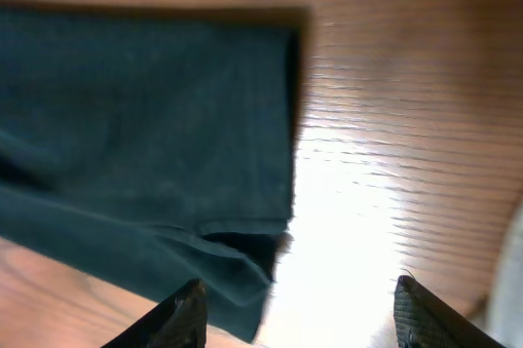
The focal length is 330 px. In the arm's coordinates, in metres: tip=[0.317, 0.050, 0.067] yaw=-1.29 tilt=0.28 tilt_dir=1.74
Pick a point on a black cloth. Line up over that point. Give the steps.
Black cloth: at (133, 107)
Going straight down, the gripper lands at: (343, 190)
Error right in the picture ~ -0.120 m
Error up in the picture ~ 0.036 m
Picture right, in the arm's axes = (cos(yaw), sin(yaw)) = (cos(-1.29), sin(-1.29)) = (0.277, -0.961)
Picture up, in the arm's axes = (-sin(yaw), cos(yaw)) = (0.961, 0.277)
Move = error right * picture right + error up * picture up = -0.120 * (0.277, -0.961) + 0.036 * (0.961, 0.277) = (0.001, 0.125) m
Goal = tip + move = (0.317, 0.050) + (0.001, 0.125) = (0.318, 0.175) m
Distance to move = sqrt(0.001**2 + 0.125**2) = 0.125 m
Lined up already (within 0.02 m)? 0.125 >= 0.02, so no
